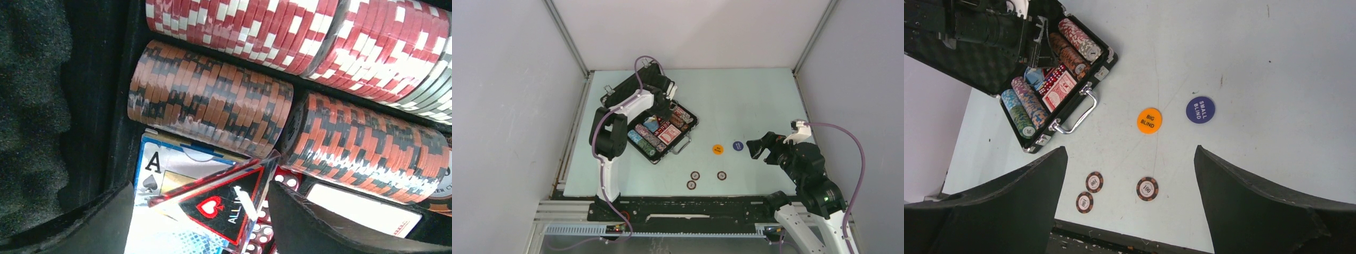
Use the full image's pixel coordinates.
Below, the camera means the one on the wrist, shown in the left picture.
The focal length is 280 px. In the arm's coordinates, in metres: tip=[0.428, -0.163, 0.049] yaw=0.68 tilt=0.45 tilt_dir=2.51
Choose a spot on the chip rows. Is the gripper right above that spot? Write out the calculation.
Chip rows: at (211, 94)
Going straight down, the gripper lands at: (201, 181)
Error right in the picture ≈ 0.007 m
Error up in the picture ≈ 0.053 m
Picture right, in the arm's axes = (cos(yaw), sin(yaw)) = (cos(0.68), sin(0.68)) = (0.778, 0.629)
Picture up, in the arm's axes = (-sin(yaw), cos(yaw)) = (-0.629, 0.778)
Move = error right × picture right + error up × picture up = 0.007 × (0.778, 0.629) + 0.053 × (-0.629, 0.778) = (-0.028, 0.046) m
Goal = tip + move = (0.428, -0.163) + (-0.028, 0.046) = (0.400, -0.117) m
Distance to move = √((-0.028)² + 0.046²) = 0.054 m
Lined up (within 0.02 m)? 0.054 ≥ 0.02, so no
